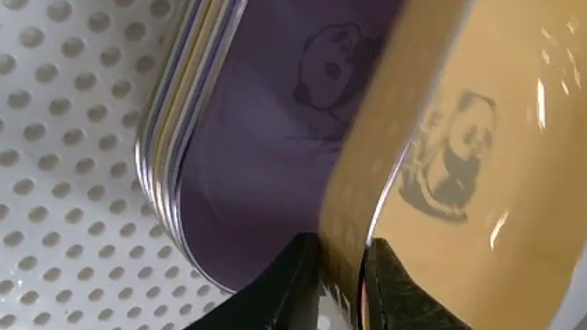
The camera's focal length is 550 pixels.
1. right of the claw: the white perforated plastic bin at (24, 6)?
no
2. left shift needed to align gripper with the lavender plate at (277, 118)?
yes
3. fingertips to the yellow rounded-square plastic plate at (513, 118) under 17 centimeters?
yes
4. How far forward is the white perforated plastic bin at (24, 6), measured from the fingertips along where the gripper points (centimeters)?
6.2 centimeters
